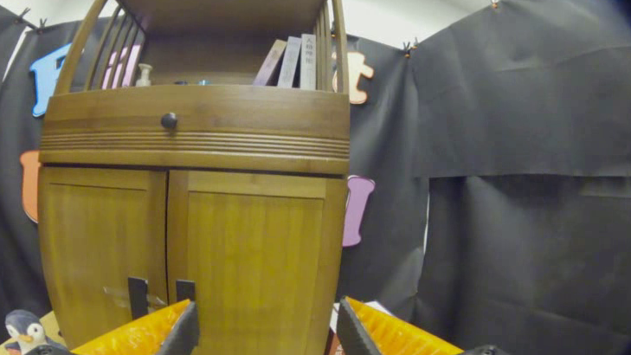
Estimate the distance from the camera to the surface at (262, 95). Round it.
32 cm
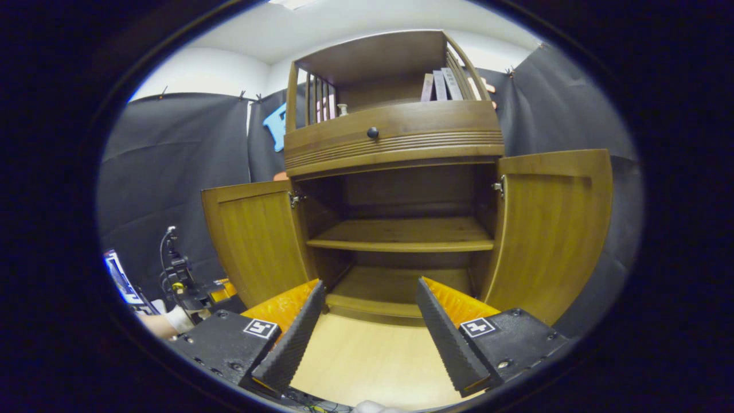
Estimate the distance from the camera to the brown wooden shoe cabinet at (396, 143). Round it.
34 cm
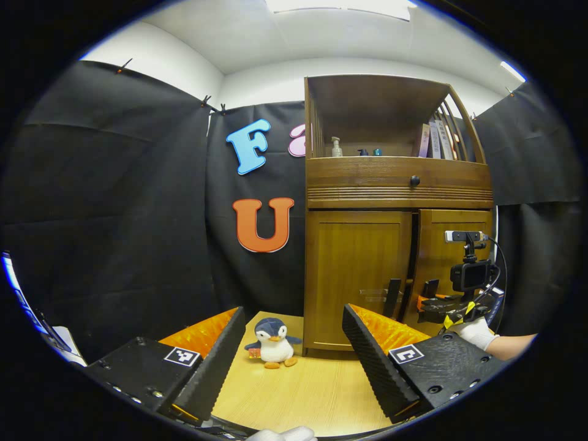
Estimate the distance from the camera to the wooden shoe cabinet at (397, 190). Round it.
43 cm
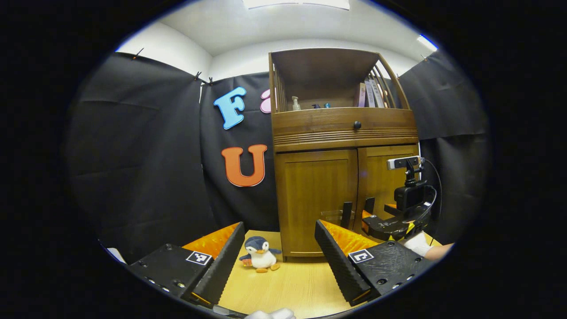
Estimate the distance from the camera to the surface at (237, 158). Round it.
89 cm
